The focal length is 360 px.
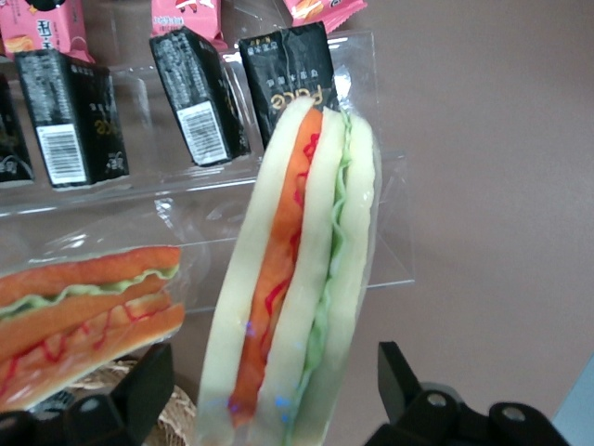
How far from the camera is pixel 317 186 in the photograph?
0.154 m

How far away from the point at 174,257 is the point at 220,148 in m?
0.066

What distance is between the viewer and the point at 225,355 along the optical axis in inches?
4.76

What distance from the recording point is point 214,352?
4.76 inches

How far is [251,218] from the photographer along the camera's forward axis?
0.146 metres

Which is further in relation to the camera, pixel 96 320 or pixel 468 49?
pixel 468 49

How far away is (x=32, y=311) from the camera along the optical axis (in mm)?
135

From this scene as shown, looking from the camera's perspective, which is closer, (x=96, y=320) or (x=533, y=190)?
(x=96, y=320)

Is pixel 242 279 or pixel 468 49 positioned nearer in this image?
pixel 242 279

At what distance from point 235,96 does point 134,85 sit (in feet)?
0.497

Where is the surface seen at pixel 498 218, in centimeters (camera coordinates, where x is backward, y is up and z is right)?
(-35.8, 0.5, 19.9)

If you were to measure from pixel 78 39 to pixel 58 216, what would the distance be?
0.164m

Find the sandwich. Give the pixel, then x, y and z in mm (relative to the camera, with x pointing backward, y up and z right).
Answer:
(297, 279), at (-136, -21, -1)

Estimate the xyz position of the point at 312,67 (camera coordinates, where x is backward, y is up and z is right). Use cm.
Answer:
(-21.4, 9.4, 0.7)

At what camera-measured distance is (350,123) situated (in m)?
0.171

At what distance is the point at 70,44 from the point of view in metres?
0.260

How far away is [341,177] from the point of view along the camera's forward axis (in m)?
0.156

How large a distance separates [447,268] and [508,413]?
0.298 m
